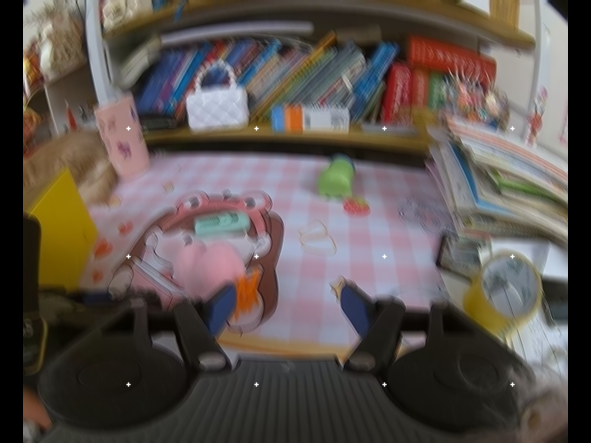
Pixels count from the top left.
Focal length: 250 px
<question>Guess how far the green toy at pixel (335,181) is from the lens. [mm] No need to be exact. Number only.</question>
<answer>335</answer>
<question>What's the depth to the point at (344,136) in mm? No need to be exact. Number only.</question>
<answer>438</answer>
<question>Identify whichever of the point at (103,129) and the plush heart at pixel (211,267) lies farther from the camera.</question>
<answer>point at (103,129)</answer>
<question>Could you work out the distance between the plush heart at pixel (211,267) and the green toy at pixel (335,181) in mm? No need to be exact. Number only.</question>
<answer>210</answer>
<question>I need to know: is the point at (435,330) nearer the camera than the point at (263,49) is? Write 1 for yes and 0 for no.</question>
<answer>1</answer>
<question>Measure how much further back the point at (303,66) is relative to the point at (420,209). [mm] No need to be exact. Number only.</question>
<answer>90</answer>
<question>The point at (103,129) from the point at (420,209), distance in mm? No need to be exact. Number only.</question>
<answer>566</answer>
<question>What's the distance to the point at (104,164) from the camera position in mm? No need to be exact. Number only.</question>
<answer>417</answer>
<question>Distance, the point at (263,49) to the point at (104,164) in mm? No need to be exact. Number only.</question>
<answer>398</answer>
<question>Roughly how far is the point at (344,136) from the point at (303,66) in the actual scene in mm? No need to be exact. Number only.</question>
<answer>163</answer>
